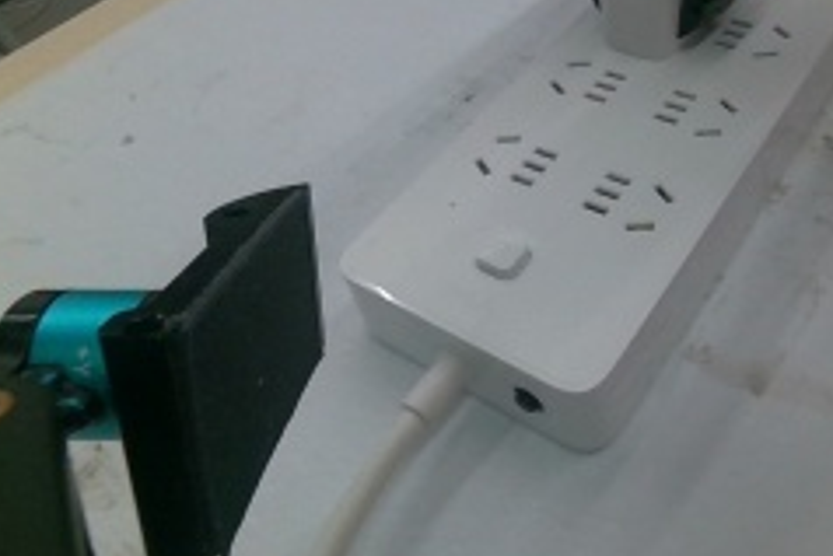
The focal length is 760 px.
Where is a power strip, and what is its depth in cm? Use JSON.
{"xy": [537, 267], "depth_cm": 20.1}
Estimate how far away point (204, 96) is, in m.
0.338
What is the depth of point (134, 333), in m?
0.069
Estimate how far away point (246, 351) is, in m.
0.082
